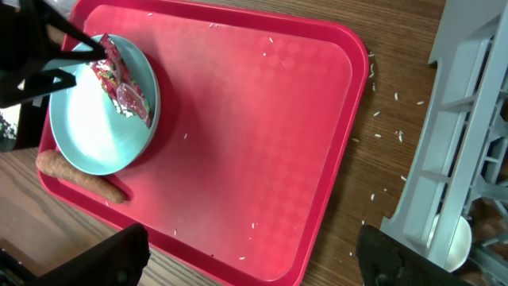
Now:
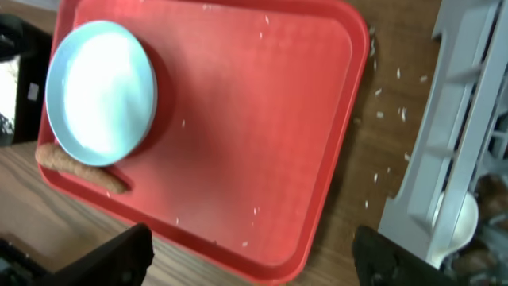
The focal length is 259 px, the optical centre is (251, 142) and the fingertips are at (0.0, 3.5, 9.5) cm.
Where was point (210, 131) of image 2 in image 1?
[211, 145]
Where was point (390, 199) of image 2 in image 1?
[386, 219]
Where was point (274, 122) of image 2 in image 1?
[274, 138]
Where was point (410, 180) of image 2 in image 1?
[406, 201]
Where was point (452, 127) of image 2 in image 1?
[447, 152]
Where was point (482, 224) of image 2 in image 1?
[476, 247]
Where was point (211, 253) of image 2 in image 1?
[207, 267]
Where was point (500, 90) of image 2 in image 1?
[492, 117]
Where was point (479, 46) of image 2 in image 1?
[472, 77]
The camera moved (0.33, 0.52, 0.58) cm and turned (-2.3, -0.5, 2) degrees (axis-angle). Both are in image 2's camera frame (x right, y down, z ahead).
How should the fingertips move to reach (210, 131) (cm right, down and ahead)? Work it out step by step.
In image 1: (211, 145)
Lens distortion: small
With the camera's turn undone = (211, 145) rotated by (2.3, 0.5, -2) degrees = (213, 136)
Disparity in y = 136 − 131 = 5 px, too small to triangulate
Estimated depth ≈ 30.4 cm
Right of the camera = (x − centre x) × depth / focal length = (210 − 251) × 30.4 / 259 = -4.8 cm
Down from the camera = (y − centre y) × depth / focal length = (131 − 142) × 30.4 / 259 = -1.3 cm
From the fingertips = (right, down, depth) − fingertips = (-4.8, -1.3, 30.4) − (0.0, 3.5, 9.5) = (-4.8, -4.8, 20.9) cm
Between the fingers? no
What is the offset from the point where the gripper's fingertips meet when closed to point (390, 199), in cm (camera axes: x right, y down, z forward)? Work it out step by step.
In image 1: (386, 219)
Lens distortion: small
With the camera's turn undone = (386, 219) rotated by (2.3, 0.5, -2) degrees = (390, 203)
Disparity in y = 203 − 199 = 4 px, too small to triangulate
Estimated depth ≈ 24.1 cm
Right of the camera ≈ 13.1 cm
Down from the camera ≈ 5.4 cm
From the fingertips = (right, down, depth) − fingertips = (13.1, 5.4, 24.1) − (0.0, 3.5, 9.5) = (13.1, 1.9, 14.6) cm
Between the fingers? no
